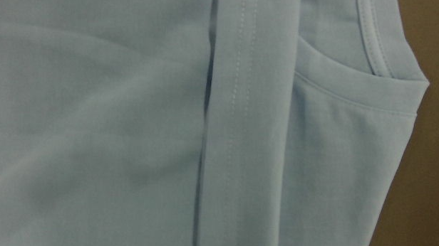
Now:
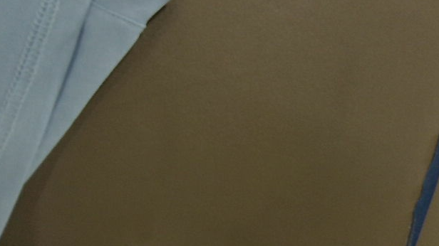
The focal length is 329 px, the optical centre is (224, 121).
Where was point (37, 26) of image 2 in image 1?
[337, 143]
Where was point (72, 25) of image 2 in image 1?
[362, 133]
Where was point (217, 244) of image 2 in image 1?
out of view
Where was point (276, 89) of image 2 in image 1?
out of view
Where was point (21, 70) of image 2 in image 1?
[335, 183]
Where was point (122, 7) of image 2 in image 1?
[396, 104]
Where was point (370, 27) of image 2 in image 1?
out of view
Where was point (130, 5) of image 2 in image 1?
[401, 100]
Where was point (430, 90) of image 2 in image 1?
out of view
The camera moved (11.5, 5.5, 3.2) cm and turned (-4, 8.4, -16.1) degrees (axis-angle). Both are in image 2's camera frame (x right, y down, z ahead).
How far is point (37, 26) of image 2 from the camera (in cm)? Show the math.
Same point in image 1: (337, 143)
Lens distortion: small
Corrected for the turn = (337, 143) rotated by (4, -8.4, 16.1) degrees = (279, 143)
Shift in x = 279 - 37 = 242 px
Pixels from centre = 279 - 224 = 55 px
Depth = (focal length * move right - pixels from centre * move ahead) / shift = (329 * 11.5 - 55 * 3.2) / 242 = (3783.5 - 176) / 242 = 3607.5 / 242 = 14.9 cm
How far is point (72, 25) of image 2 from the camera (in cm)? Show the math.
Same point in image 1: (362, 133)
Lens distortion: small
Corrected for the turn = (362, 133) rotated by (4, -8.4, 16.1) degrees = (303, 140)
Shift in x = 303 - 72 = 231 px
Pixels from centre = 303 - 224 = 79 px
Depth = (focal length * move right - pixels from centre * move ahead) / shift = (329 * 11.5 - 79 * 3.2) / 231 = (3783.5 - 252.8) / 231 = 3530.7 / 231 = 15.3 cm
